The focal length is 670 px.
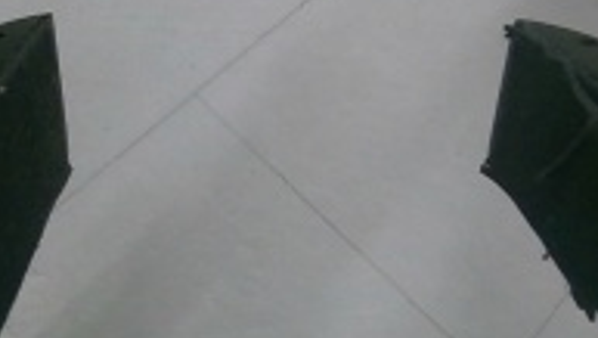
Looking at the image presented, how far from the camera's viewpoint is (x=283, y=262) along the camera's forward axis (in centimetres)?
14.9

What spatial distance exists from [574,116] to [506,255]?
0.231 ft

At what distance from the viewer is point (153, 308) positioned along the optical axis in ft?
0.46

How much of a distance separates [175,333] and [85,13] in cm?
8.2

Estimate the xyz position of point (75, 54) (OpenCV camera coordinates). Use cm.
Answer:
(-5.5, -2.8, 16.0)

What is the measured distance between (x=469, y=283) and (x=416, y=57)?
57 mm

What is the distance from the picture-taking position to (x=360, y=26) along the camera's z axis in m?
0.17

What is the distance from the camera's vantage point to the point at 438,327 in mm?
150

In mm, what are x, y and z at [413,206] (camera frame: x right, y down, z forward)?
(26, 8, 159)

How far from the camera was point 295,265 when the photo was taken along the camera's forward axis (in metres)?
0.15

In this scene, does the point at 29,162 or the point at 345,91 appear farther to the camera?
the point at 345,91

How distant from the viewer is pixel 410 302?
0.494 ft

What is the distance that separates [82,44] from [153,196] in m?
0.04

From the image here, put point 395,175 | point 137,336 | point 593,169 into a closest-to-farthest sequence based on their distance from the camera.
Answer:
point 593,169 → point 137,336 → point 395,175

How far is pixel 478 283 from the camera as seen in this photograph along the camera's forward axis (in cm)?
15.5

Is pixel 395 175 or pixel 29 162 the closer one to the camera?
pixel 29 162

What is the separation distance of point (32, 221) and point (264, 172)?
0.226 feet

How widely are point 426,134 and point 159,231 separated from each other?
6.8 cm

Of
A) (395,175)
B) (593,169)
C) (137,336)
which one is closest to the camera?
(593,169)

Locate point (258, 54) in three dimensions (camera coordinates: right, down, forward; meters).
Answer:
(-0.010, -0.029, 0.167)

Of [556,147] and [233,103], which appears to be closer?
[556,147]

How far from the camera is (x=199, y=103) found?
0.524 feet

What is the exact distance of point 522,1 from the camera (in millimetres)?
185
